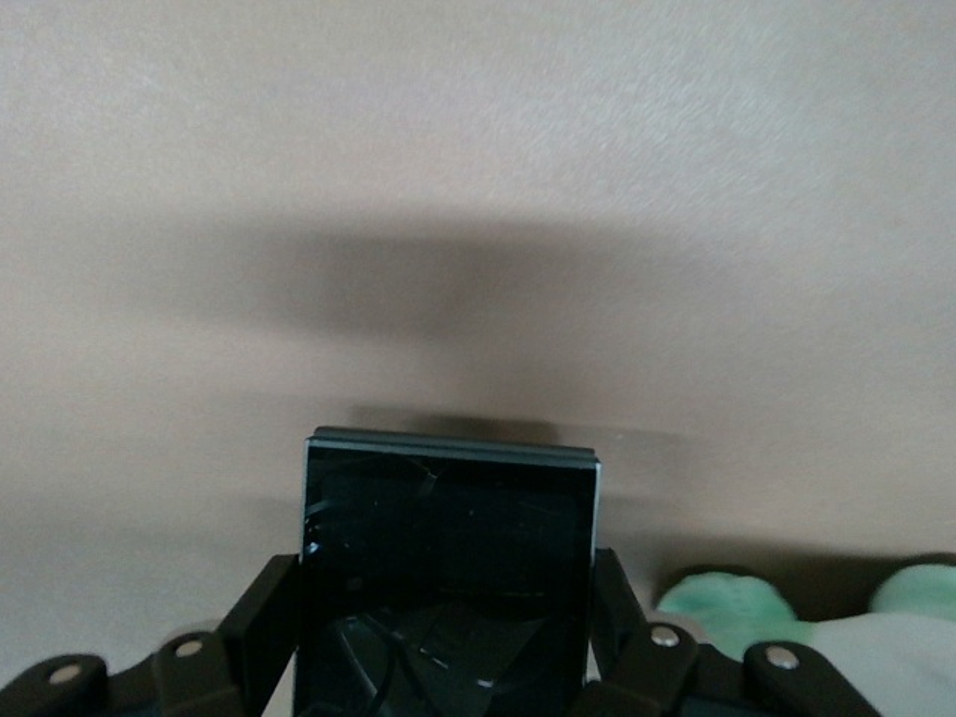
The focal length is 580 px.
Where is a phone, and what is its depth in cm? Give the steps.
Pixel: (450, 545)
Opposite edges: (301, 571), (591, 585)
Apparent size = √((591 - 301)² + (585 - 571)²) = 290 px
Actual size ≈ 7.0 cm
Distance from the camera = focal length · actual size / apparent size = 580 · 7.0 / 290 = 14.0 cm
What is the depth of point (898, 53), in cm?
13.2
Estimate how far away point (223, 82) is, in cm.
15.1
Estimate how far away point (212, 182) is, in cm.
15.9
